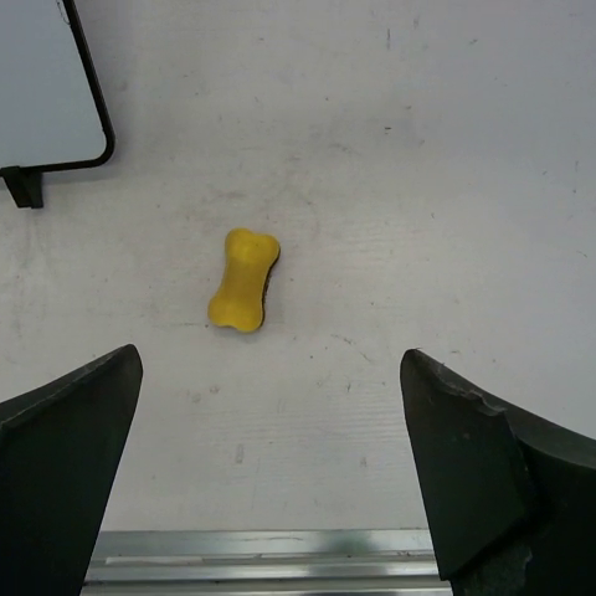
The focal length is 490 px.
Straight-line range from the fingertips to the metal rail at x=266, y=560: 28.1 cm.
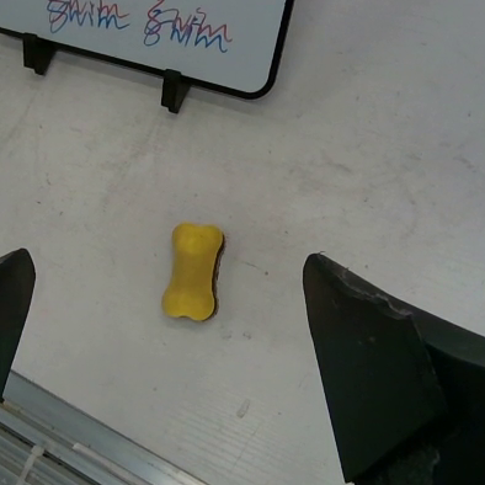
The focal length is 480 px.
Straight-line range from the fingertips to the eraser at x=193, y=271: 21.9 cm.
